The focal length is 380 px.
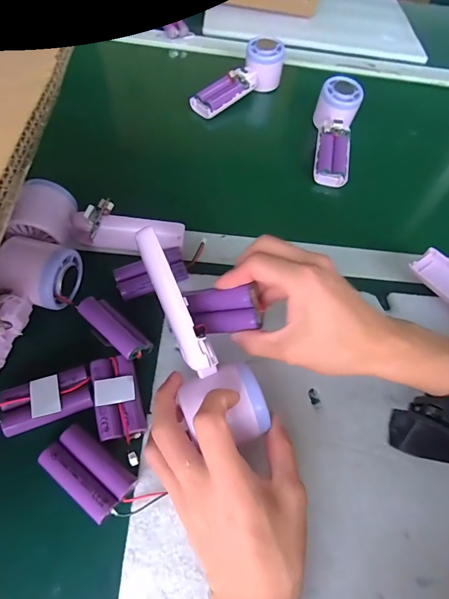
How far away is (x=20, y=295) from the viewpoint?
12.60 inches

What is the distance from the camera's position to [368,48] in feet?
2.286

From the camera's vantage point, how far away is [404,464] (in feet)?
1.006

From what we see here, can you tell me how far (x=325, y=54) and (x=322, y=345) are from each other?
23.88 inches

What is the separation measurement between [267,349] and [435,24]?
1.085 metres

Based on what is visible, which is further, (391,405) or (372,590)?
(391,405)

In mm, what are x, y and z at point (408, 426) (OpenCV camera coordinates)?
(129, 89, 267)

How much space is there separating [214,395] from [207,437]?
0.087 ft

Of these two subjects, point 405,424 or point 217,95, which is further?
point 217,95

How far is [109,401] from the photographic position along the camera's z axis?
300 millimetres

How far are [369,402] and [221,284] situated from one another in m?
0.170

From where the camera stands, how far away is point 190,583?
25.6 centimetres

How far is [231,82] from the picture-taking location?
0.550 metres

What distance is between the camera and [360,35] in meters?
0.715

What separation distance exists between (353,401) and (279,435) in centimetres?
10.3

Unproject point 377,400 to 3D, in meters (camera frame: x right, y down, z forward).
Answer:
(0.133, 0.088, 0.333)

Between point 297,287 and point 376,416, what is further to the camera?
point 376,416

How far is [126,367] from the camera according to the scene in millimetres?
318

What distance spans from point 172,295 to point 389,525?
234 millimetres

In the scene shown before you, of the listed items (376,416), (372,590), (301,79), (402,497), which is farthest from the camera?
(301,79)

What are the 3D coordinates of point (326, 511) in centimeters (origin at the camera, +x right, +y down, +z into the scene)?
(7.5, 15.7, 28.3)

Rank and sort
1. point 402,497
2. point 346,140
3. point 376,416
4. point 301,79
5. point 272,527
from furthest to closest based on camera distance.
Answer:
1. point 301,79
2. point 346,140
3. point 376,416
4. point 402,497
5. point 272,527

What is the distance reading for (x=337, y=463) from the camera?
0.998 feet
